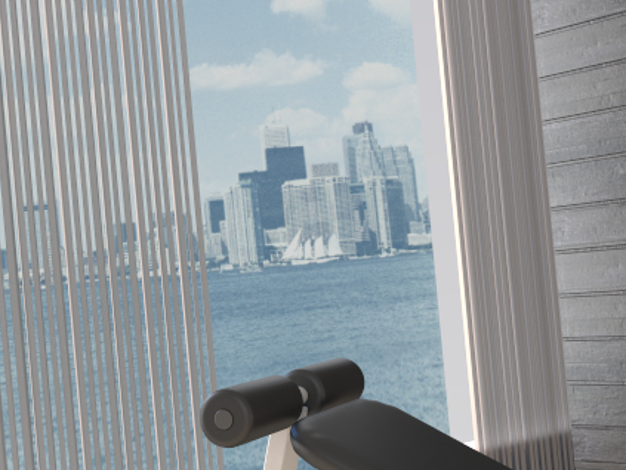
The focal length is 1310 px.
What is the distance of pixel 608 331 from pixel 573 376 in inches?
7.8

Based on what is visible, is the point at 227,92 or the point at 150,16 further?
the point at 227,92

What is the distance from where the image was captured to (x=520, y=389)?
4.29m

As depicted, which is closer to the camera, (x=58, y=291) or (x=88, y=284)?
(x=58, y=291)

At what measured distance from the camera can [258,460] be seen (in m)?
32.7

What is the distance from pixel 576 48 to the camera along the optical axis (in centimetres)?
363

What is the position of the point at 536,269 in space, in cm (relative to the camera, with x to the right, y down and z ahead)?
(75, 12, 434)

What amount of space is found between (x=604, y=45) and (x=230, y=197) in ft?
96.6

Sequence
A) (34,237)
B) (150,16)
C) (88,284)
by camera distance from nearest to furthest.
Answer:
(34,237), (150,16), (88,284)

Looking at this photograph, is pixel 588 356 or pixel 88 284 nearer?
pixel 588 356

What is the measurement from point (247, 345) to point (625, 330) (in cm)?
2945

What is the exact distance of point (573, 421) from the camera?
373cm

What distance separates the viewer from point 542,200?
4.38 m

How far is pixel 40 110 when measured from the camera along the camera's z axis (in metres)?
3.37

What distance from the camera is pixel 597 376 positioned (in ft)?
11.9

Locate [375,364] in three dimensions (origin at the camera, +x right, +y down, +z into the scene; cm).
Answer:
(157, 326, 3308)

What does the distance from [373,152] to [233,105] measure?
145 inches

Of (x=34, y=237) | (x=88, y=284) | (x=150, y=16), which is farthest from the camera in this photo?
(x=88, y=284)

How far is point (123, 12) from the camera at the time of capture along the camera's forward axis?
11.5 ft

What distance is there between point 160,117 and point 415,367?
2999cm

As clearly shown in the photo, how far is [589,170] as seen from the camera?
3.62 metres

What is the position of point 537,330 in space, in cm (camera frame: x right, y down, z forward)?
(75, 32, 432)

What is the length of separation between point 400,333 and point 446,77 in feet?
95.8
